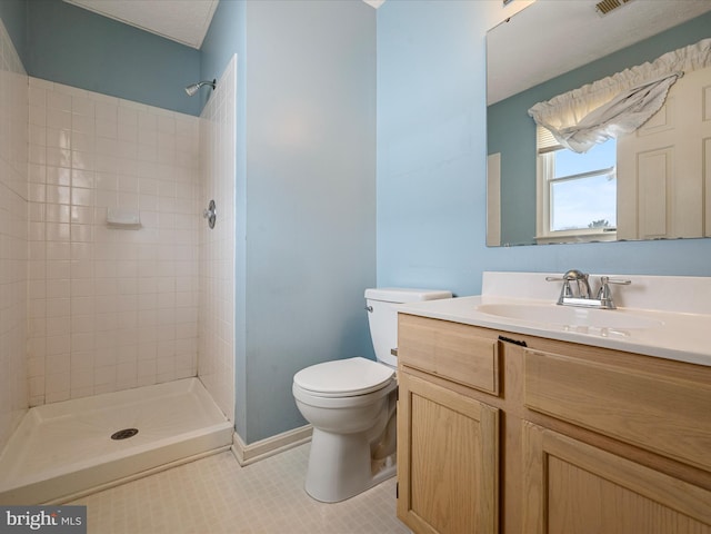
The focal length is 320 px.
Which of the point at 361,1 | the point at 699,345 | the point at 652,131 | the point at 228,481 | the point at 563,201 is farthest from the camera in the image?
the point at 361,1

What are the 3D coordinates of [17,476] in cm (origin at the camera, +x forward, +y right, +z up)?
(124, -130, -81)

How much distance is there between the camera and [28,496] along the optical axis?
1.19m

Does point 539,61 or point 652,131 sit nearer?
point 652,131

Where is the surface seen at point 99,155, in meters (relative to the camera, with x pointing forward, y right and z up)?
(2.00, -1.60, 0.70)

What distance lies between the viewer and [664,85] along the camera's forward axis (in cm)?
95

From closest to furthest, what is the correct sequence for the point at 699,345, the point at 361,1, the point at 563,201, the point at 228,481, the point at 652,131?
the point at 699,345
the point at 652,131
the point at 563,201
the point at 228,481
the point at 361,1

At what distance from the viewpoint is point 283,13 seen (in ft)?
5.33

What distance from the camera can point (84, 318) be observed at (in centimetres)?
197

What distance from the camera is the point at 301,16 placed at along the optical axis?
66.5 inches

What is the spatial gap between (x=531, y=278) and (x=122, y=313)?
2351mm

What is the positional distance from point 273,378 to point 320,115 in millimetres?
1416

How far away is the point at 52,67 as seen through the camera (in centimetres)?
187

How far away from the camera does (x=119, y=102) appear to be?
2061 millimetres

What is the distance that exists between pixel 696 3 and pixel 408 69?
1.15 metres

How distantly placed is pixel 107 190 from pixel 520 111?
92.6 inches

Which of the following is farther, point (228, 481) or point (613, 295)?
point (228, 481)

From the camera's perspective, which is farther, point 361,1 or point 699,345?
point 361,1

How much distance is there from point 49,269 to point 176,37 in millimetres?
1716

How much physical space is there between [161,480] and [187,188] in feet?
5.83

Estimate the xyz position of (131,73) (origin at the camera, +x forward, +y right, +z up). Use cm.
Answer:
(211, -147, 127)

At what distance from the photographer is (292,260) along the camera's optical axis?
5.46 ft

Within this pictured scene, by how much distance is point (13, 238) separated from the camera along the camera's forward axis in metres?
1.55
